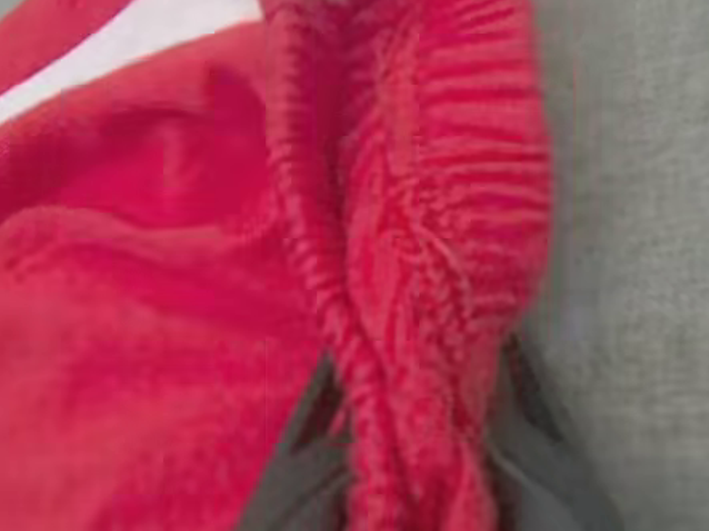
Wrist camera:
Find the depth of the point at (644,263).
Approximately 10.0cm.
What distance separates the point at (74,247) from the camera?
Approximately 14.3cm.
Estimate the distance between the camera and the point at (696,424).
Approximately 8.9cm.
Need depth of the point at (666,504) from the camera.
Approximately 8.8cm.
